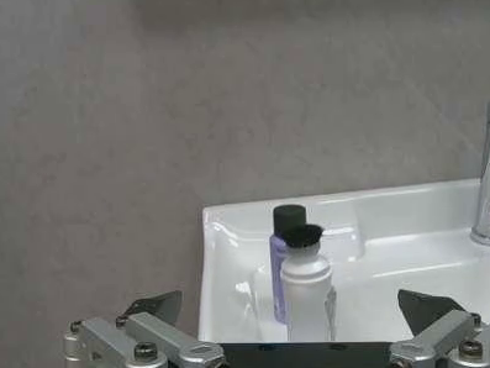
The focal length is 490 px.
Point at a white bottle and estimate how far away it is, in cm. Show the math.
Position in the image: (306, 274)
Edge pixels: (283, 286), (331, 281)
Apparent size = sqrt((331 - 283)^2 + (286 - 281)^2) = 48 px
Real size: about 3.7 cm
Distance = focal length * real size / apparent size = 490 * 3.7 / 48 = 37.8 cm
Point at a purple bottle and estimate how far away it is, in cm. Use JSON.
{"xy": [286, 216], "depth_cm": 48.6}
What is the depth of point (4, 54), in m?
0.616
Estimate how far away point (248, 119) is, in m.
0.667
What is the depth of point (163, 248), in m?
0.710
